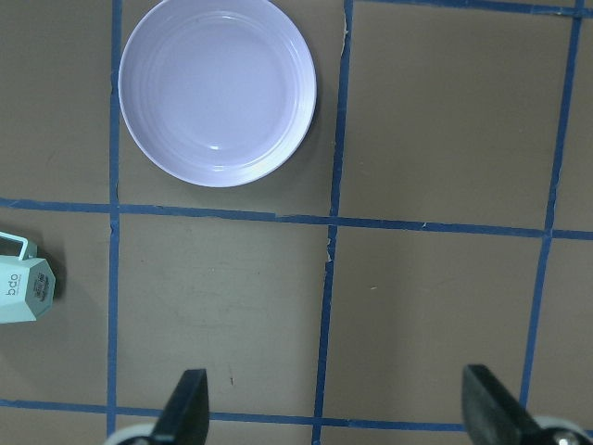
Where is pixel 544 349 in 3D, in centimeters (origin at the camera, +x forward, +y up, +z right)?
(50.1, -14.6, 28.7)

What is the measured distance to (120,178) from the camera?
471mm

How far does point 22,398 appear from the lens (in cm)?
50.3

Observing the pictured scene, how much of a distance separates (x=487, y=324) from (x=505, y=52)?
30.1 centimetres

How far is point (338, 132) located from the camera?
46.7cm

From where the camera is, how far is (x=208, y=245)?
48.1 cm

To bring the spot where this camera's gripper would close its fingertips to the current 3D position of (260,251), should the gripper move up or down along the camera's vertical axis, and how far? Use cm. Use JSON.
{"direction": "up", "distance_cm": 2.7}

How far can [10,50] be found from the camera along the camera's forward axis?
453mm

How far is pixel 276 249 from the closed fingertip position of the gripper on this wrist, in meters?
0.326

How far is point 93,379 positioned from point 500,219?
50.3 cm

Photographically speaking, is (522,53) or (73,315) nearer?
(522,53)

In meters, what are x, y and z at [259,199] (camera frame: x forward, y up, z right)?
(0.476, 0.027, -0.043)

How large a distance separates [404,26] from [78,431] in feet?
1.943

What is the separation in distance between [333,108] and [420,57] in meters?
0.106

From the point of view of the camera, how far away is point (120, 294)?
0.488 m

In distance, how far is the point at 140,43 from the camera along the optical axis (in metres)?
0.434

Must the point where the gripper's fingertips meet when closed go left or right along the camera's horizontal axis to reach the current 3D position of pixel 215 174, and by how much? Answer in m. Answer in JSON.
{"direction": "left", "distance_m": 0.101}

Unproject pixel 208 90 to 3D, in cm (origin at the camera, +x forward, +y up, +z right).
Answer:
(45.6, 14.2, -9.6)

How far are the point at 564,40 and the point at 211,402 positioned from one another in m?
0.563

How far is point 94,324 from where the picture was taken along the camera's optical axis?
0.492 m

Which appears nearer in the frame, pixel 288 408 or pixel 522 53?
pixel 522 53

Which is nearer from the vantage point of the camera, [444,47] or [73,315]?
[444,47]

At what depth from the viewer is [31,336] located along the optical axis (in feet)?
1.619

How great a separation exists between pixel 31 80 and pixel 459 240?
497 mm

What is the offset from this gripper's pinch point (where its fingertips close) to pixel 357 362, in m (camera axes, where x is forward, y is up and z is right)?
(0.340, -0.103, 0.055)
